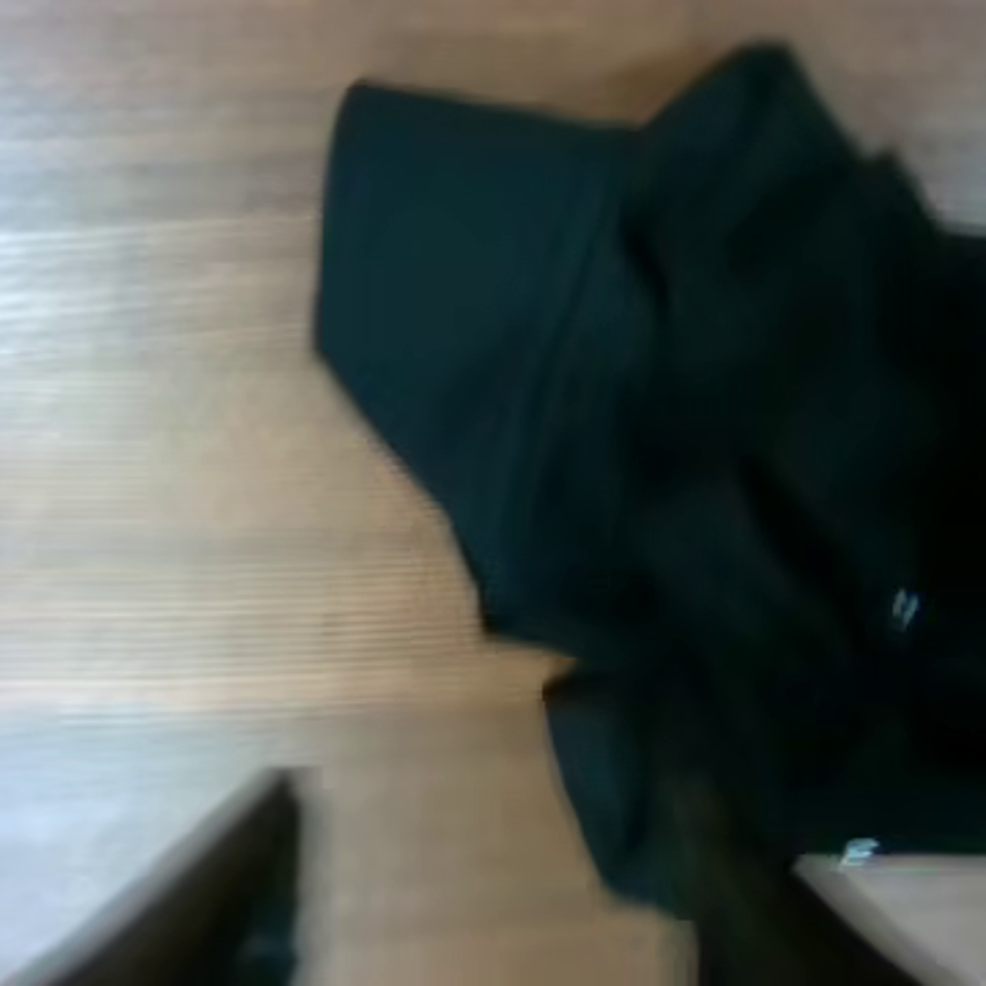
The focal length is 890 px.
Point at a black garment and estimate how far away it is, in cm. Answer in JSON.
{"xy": [910, 491], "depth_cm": 22.6}
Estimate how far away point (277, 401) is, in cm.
23.6
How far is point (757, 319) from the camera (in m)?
0.23
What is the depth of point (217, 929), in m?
0.07
